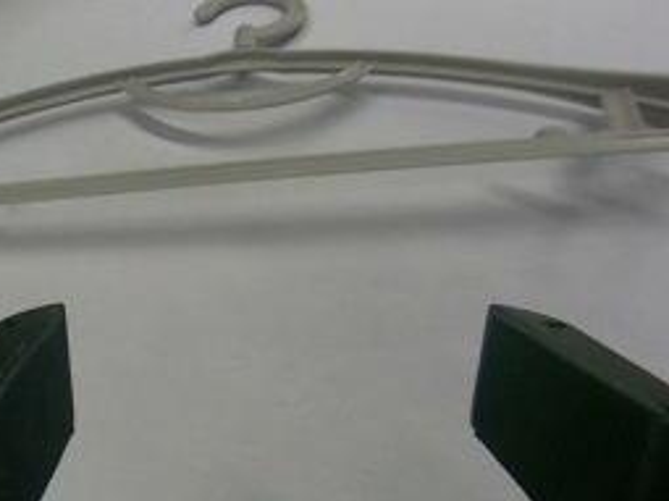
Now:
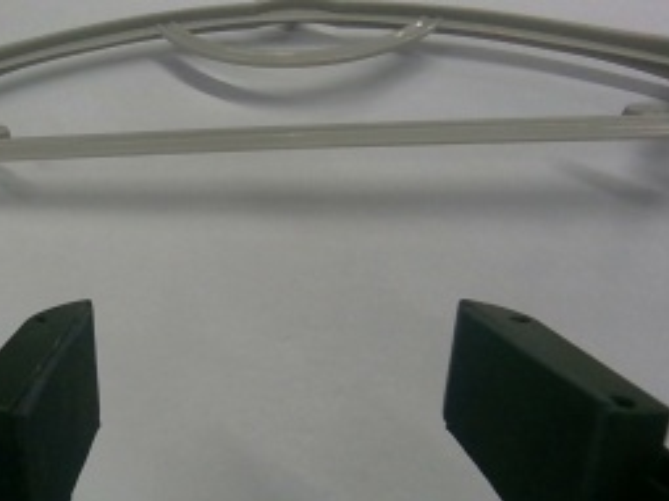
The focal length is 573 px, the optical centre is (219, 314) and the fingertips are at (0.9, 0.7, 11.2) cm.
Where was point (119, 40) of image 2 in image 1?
[84, 95]
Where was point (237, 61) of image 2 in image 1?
[192, 109]
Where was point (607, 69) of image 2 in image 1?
[528, 99]
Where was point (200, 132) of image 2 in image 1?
[160, 171]
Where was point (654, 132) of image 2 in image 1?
[581, 149]
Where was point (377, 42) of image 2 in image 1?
[319, 84]
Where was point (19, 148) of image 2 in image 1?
out of view
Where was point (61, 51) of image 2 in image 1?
[30, 107]
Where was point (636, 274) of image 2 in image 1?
[563, 282]
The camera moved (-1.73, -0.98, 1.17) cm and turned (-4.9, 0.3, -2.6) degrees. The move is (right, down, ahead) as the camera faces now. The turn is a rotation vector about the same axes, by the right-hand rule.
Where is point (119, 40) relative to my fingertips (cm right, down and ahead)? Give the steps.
Same point in image 1: (84, 95)
Lens distortion: small
With the camera's turn undone = (84, 95) rotated by (4.9, -0.3, 2.6) degrees = (87, 30)
Parallax in x = 87 − 119 = -32 px
Pixels from centre = 87 − 219 = -132 px
Depth = (focal length × move right − pixels from centre × move ahead) ÷ parallax = (573 × (-1.73) − (-132) × 1.17) ÷ (-32) = (-991.29 − (-154.44)) ÷ (-32) = -836.85 ÷ (-32) = 26.2 cm
Right of the camera = (x − centre x) × depth ÷ focal length = (119 − 219) × 26.2 ÷ 573 = -4.6 cm
Down from the camera = (y − centre y) × depth ÷ focal length = (40 − 314) × 26.2 ÷ 573 = -12.5 cm
Offset = (right, down, depth) − fingertips = (-4.6, -12.5, 26.2) − (0.9, 0.7, 11.2) = (-5.5, -13.2, 15.0) cm
Between the fingers? no
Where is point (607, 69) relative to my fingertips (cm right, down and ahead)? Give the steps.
Same point in image 1: (528, 99)
Lens distortion: small
With the camera's turn undone = (528, 99) rotated by (4.9, -0.3, 2.6) degrees = (546, 57)
Parallax in x = 546 − 607 = -61 px
Pixels from centre = 546 − 219 = 327 px
Depth = (focal length × move right − pixels from centre × move ahead) ÷ parallax = (573 × (-1.73) − 327 × 1.17) ÷ (-61) = (-991.29 − 382.59) ÷ (-61) = -1373.88 ÷ (-61) = 22.5 cm
Right of the camera ≈ 15.4 cm
Down from the camera ≈ -9.7 cm
Offset = (right, down, depth) − fingertips = (15.4, -9.7, 22.5) − (0.9, 0.7, 11.2) = (14.5, -10.4, 11.3) cm
Between the fingers? no
